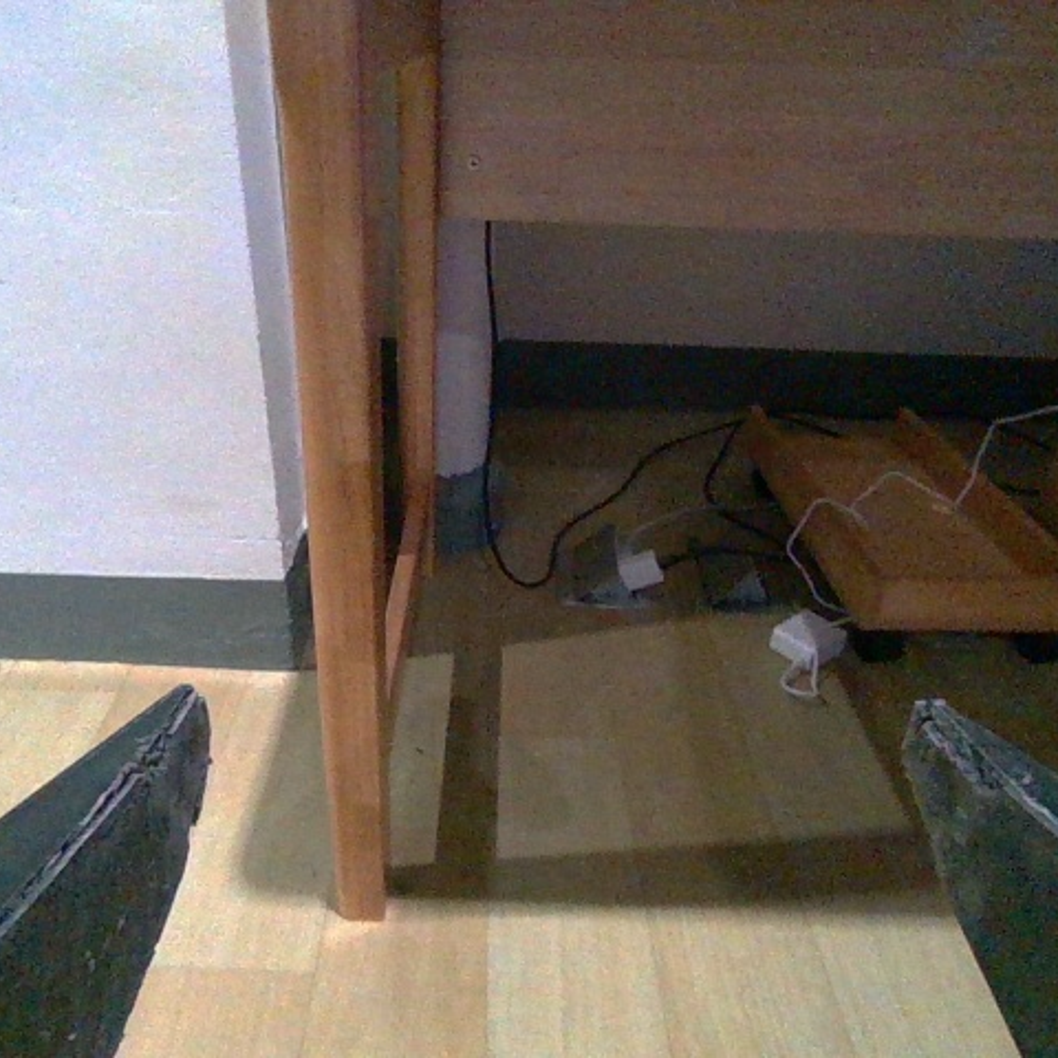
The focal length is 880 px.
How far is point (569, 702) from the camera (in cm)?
86.4
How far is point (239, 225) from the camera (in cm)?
64.3
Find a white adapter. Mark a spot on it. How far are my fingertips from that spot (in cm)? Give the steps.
Where the fingertips would meet: pixel (554, 727), depth ~ 10.2 cm
White adapter: pixel (810, 640), depth ~ 91.8 cm
Forward = object depth - fingertip depth = 91.8 - 10.2 = 81.6 cm
Right of the fingertips ~ 33.9 cm
Down from the fingertips ~ 8.2 cm
Total distance = sqrt(forward**2 + right**2 + down**2) = sqrt(81.6**2 + 33.9**2 + 8.2**2) = 88.7 cm
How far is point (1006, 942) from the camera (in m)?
0.08
